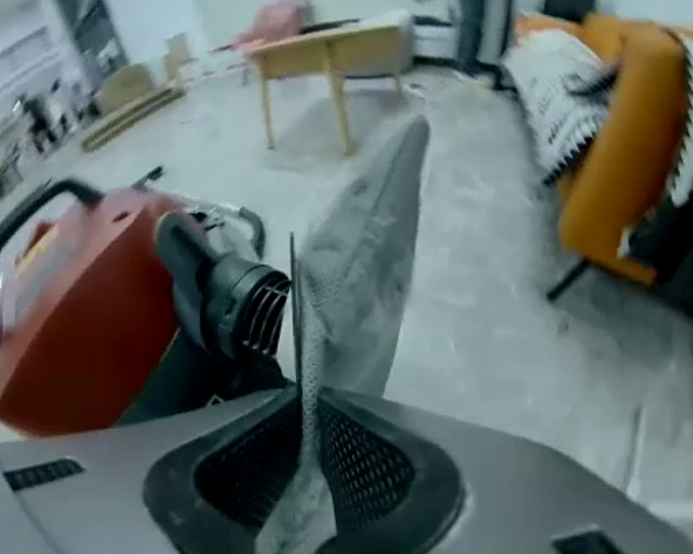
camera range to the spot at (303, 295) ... 11 centimeters
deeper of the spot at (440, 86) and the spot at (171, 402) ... The spot at (440, 86)
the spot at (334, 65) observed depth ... 73 centimeters
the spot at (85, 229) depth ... 10 centimeters
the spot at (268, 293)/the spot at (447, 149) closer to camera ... The spot at (268, 293)
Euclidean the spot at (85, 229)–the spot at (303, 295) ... 15 centimeters
